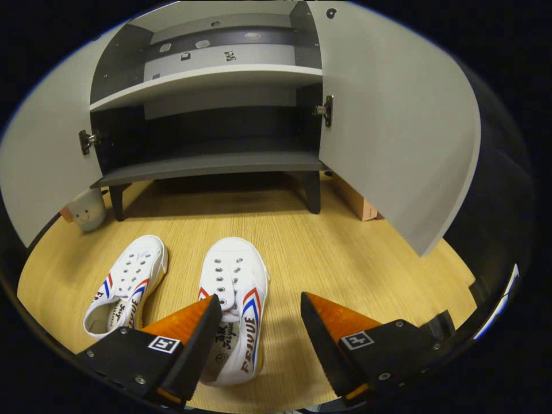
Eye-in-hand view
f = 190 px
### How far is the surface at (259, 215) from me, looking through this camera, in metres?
Close to 0.39 metres.

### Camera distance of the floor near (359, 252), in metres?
0.31 metres from the camera.

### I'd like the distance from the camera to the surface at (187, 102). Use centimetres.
Roughly 42 centimetres.

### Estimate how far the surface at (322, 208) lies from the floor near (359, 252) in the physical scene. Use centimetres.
Best guess: 16 centimetres.

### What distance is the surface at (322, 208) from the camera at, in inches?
Its depth is about 17 inches.

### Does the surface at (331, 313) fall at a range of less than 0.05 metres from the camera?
No.

